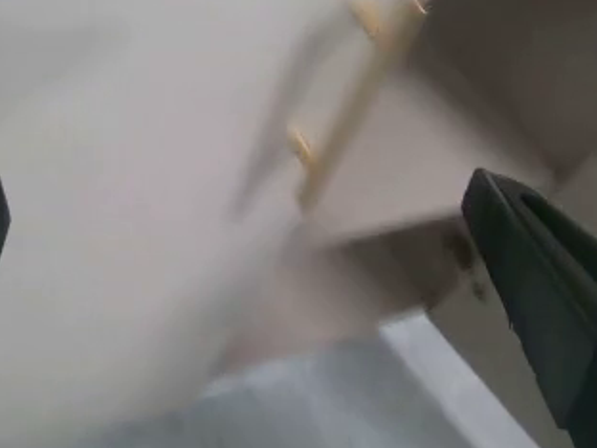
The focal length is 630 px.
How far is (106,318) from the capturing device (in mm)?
471

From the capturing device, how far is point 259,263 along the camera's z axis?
20.39 inches

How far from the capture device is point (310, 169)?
0.38m

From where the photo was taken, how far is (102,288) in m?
0.42

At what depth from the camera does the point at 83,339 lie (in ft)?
1.60

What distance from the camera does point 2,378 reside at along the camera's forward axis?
1.579 ft
